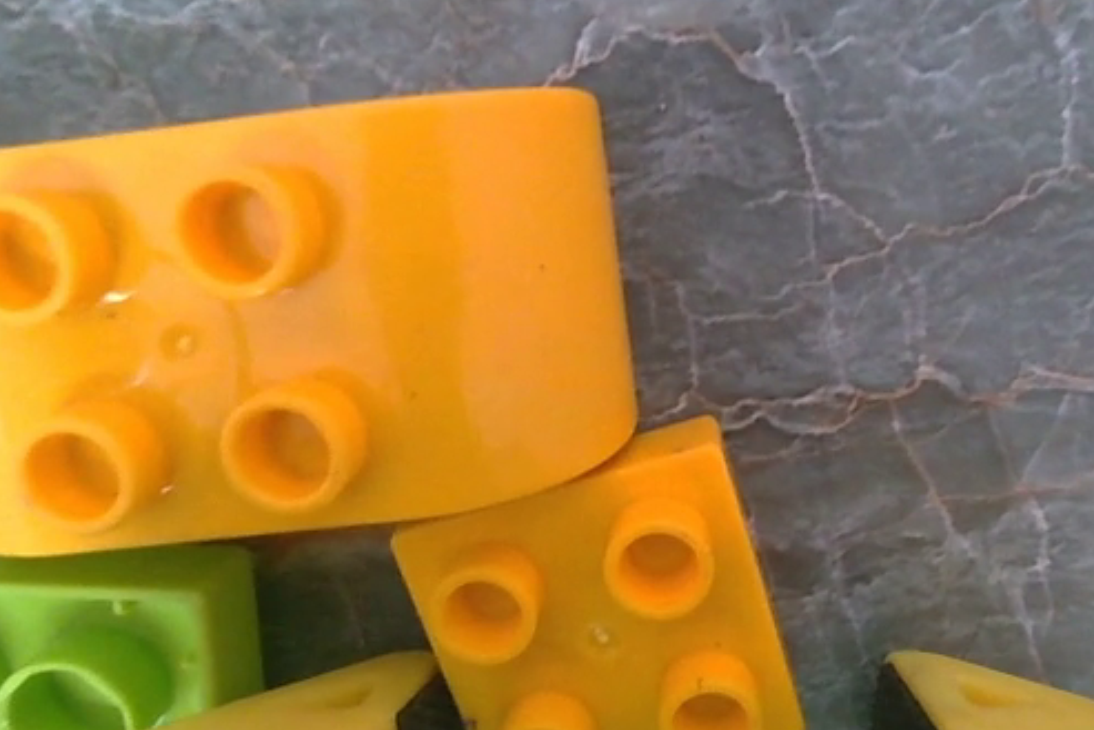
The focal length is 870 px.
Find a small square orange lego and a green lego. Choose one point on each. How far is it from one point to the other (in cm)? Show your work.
Small square orange lego: at (600, 615), depth ≈ 8.0 cm
Green lego: at (78, 671), depth ≈ 7.9 cm
Gap across the image ≈ 4.8 cm
Depth gap = 8.0 − 7.9 = 0.1 cm
Distance = √(gap across the image² + depth gap²) = √(4.8² + 0.1²) = 4.8 cm
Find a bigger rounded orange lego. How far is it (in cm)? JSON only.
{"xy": [280, 313], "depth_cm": 6.4}
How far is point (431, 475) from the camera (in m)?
0.068
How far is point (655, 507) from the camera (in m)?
0.076
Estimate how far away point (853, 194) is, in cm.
8.0
